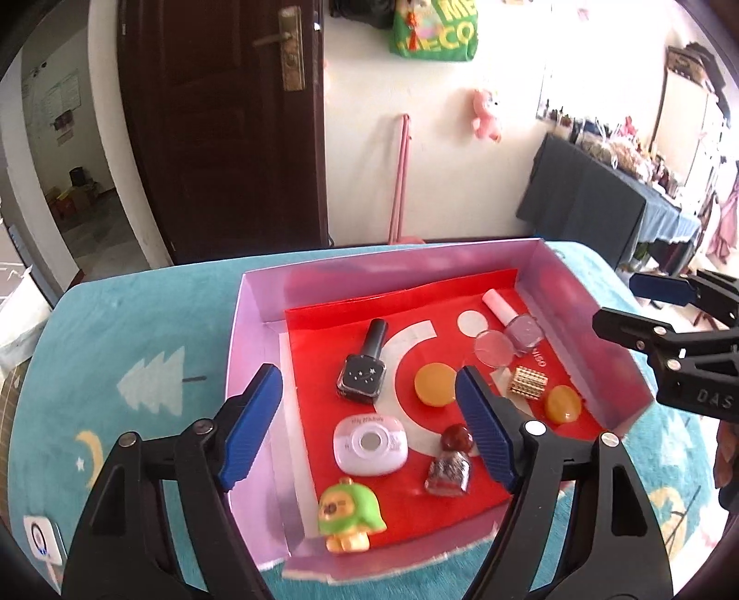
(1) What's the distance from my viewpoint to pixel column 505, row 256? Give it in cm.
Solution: 27.6
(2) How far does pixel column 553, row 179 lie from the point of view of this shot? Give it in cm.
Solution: 108.5
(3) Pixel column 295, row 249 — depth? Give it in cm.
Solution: 102.8
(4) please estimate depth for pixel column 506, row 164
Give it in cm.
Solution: 118.1
